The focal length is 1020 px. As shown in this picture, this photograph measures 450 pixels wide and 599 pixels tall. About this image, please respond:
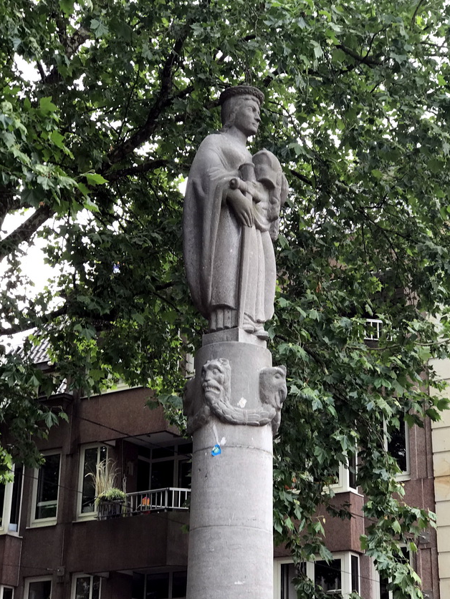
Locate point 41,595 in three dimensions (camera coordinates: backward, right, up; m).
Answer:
(-26.73, -4.84, -7.81)

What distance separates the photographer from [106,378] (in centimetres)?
1713

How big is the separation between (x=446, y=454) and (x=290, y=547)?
673 cm

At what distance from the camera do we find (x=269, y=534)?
749 centimetres

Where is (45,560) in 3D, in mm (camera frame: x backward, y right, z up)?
(-26654, -4713, -6866)

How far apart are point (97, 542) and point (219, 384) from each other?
19220mm

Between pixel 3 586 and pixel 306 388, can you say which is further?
pixel 3 586

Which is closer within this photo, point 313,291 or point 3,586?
point 313,291

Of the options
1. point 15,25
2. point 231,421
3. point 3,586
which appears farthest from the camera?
point 3,586

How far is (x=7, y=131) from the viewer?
969 cm

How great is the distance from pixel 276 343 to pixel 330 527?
34.2 ft

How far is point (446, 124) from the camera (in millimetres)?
13331

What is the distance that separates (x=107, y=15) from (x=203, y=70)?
4.88ft

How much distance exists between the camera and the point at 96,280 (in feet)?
47.9

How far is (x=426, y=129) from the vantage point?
42.2ft

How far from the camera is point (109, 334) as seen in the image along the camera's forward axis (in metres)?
16.2

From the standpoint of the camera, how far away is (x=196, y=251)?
8.39 meters

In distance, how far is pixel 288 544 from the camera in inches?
538

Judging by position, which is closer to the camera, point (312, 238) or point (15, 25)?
point (15, 25)

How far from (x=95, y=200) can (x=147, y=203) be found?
45.4 inches

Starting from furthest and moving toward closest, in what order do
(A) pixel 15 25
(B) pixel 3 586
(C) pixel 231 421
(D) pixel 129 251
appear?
(B) pixel 3 586
(D) pixel 129 251
(A) pixel 15 25
(C) pixel 231 421

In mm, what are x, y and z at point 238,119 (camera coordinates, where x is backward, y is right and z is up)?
(-8794, 114, 1551)

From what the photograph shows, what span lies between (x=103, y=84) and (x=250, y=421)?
8.35 m
